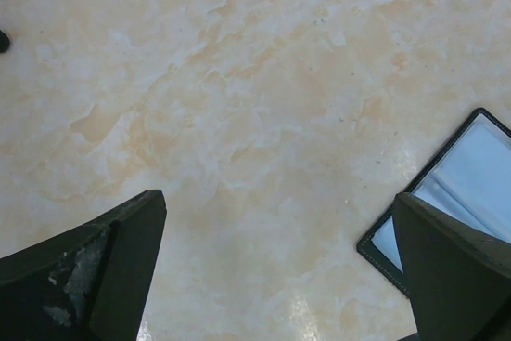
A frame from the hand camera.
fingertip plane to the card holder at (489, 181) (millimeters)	105
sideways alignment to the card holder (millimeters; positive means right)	170
